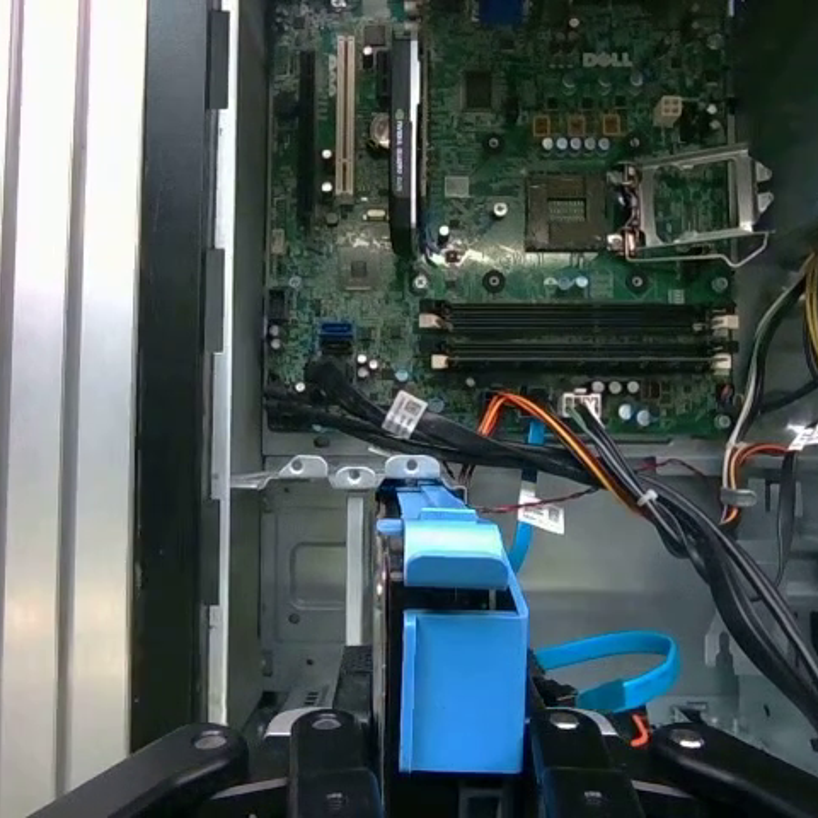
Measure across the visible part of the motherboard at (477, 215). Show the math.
True size: about 24.4 cm
Endpoints: (270, 211), (754, 221)
Size in the image = sqrt((754 - 270)^2 + (221 - 211)^2) = 484 px
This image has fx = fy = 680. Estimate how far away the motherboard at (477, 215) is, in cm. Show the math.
Depth = focal length * true size / size in the image = 680 * 24.4 / 484 = 34.3 cm
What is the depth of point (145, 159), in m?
0.202
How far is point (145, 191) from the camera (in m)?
0.201
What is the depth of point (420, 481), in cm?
20.9
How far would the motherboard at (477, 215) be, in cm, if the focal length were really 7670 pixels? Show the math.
Depth = focal length * true size / size in the image = 7670 * 24.4 / 484 = 386.7 cm
